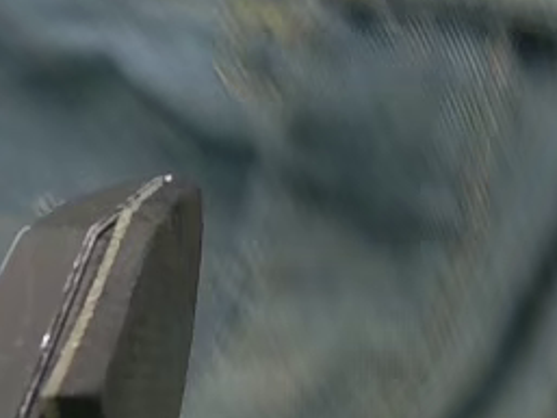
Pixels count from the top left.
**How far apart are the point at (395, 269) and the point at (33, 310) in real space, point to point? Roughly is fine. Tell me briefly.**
Around 13 centimeters, point to point.

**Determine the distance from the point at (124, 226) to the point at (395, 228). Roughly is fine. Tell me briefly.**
Just about 12 centimeters.

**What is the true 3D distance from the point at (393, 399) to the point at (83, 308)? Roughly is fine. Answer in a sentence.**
It comes to 12 centimeters.

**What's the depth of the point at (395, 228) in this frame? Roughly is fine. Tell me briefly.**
Looks like 20 centimeters.

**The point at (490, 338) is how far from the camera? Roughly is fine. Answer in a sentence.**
That's 18 centimeters.

